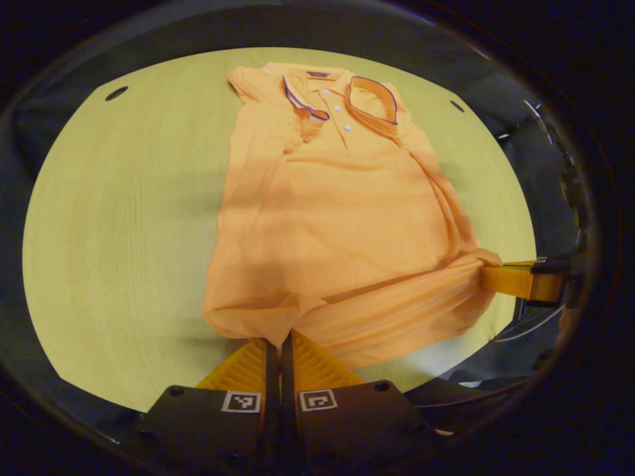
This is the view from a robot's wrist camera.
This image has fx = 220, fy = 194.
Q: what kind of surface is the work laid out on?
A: a pale yellowish wood-look table
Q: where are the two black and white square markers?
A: They're on the black parts of the gripper at the bottom of the view.
Q: which is deeper the spot at pixel [223, 326] or the spot at pixel [298, 211]
A: spot at pixel [298, 211]
Q: More than 0.31 metres between the camera and the shirt near [336, 218]?
A: no
Q: Figure out whether the spot at pixel [178, 225] or the spot at pixel [303, 102] is nearer the camera.
A: spot at pixel [178, 225]
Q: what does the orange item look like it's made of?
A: soft fabric
